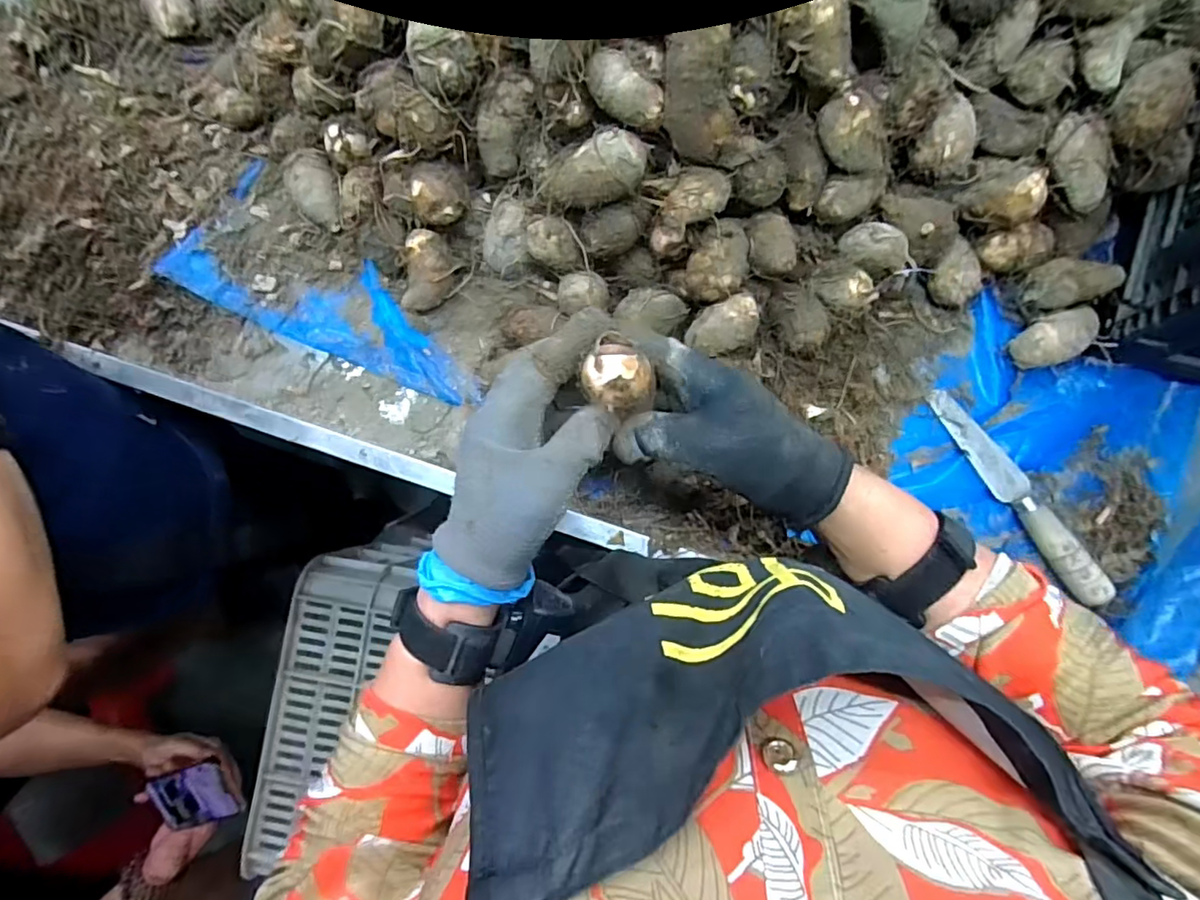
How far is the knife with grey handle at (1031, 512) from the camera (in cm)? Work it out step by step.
Edges: (935, 389), (1104, 605)
Real size ≈ 21.9 cm
Apparent size = √((1104 - 935)² + (605 - 389)²) = 274 px
Focal length ≈ 570 px
Distance from the camera = focal length · real size / apparent size = 570 · 21.9 / 274 = 45.6 cm
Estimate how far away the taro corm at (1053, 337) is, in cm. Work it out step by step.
Edges: (1007, 353), (1100, 323)
Real size ≈ 7.8 cm
Apparent size = √((1100 - 1007)² + (353 - 323)²) = 98 px
Distance from the camera = focal length · real size / apparent size = 570 · 7.8 / 98 = 45.4 cm
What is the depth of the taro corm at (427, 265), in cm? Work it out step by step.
Edges: (429, 229), (423, 312)
Real size ≈ 7.0 cm
Apparent size = √((429 - 423)² + (312 - 229)²) = 83 px
Distance from the camera = focal length · real size / apparent size = 570 · 7.0 / 83 = 48.1 cm
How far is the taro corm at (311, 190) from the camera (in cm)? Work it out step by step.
Edges: (295, 152), (335, 232)
Real size ≈ 7.7 cm
Apparent size = √((335 - 295)² + (232 - 152)²) = 89 px
Distance from the camera = focal length · real size / apparent size = 570 · 7.7 / 89 = 49.3 cm
